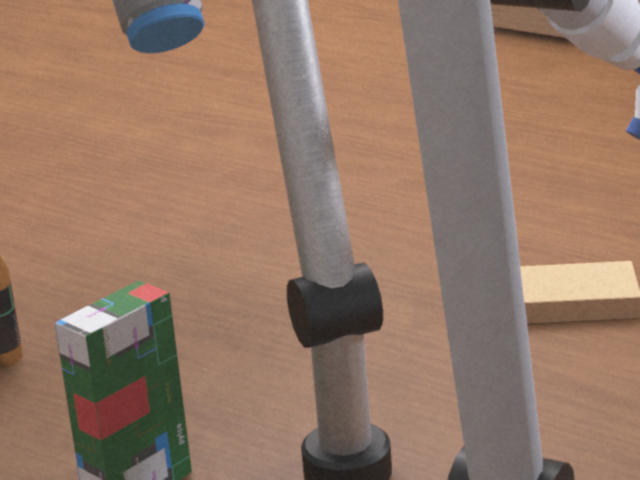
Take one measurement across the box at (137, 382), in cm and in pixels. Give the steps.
Physical size: about 9.8 cm
Edge pixels: (65, 391), (179, 377)
Size in pixels = sqrt((179 - 65)^2 + (391 - 377)^2) = 115 px
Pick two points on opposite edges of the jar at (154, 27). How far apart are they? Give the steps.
Physical size: about 8.1 cm
Edge pixels: (120, 27), (203, 27)
Size in pixels = 203 - 120 = 83 px
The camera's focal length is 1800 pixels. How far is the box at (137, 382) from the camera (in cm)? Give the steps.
Depth = focal length * physical size / size in pixels = 1800 * 9.8 / 115 = 153.4 cm
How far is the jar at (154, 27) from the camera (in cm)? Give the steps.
Depth = focal length * physical size / size in pixels = 1800 * 8.1 / 83 = 175.7 cm
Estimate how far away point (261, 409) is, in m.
1.616
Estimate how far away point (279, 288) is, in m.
1.825
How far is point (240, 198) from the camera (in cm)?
203.0
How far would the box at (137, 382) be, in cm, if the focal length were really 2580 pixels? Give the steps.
Depth = focal length * physical size / size in pixels = 2580 * 9.8 / 115 = 219.9 cm
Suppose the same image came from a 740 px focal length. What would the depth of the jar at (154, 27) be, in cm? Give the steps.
Depth = focal length * physical size / size in pixels = 740 * 8.1 / 83 = 72.2 cm
